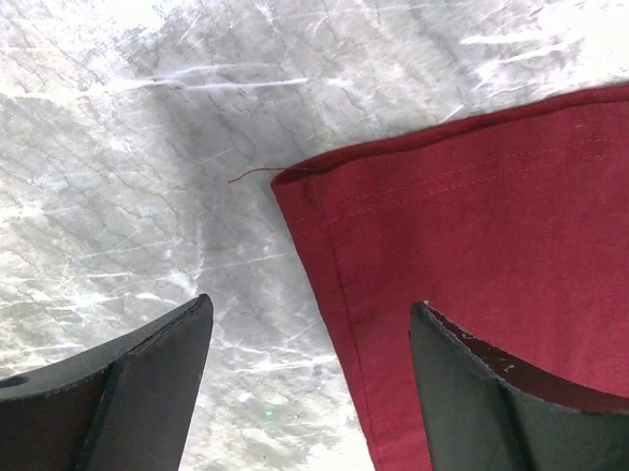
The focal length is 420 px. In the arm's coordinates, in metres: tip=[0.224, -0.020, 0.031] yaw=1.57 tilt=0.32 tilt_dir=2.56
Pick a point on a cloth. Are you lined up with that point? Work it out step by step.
Cloth: pixel (522, 219)
Going straight down, the gripper lands at: (301, 272)
Error right in the picture: about 0.088 m
Error up in the picture: about 0.018 m
Picture right, in the arm's axes = (cos(yaw), sin(yaw)) = (cos(1.57), sin(1.57)) = (0.001, 1.000)
Picture up, in the arm's axes = (-sin(yaw), cos(yaw)) = (-1.000, 0.001)
Move = error right * picture right + error up * picture up = 0.088 * (0.001, 1.000) + 0.018 * (-1.000, 0.001) = (-0.018, 0.088) m
New position = tip + move = (0.224, -0.020) + (-0.018, 0.088) = (0.206, 0.068) m
Length of the move = sqrt((-0.018)^2 + 0.088^2) = 0.090 m
Lined up (within 0.02 m)? 0.090 >= 0.02, so no
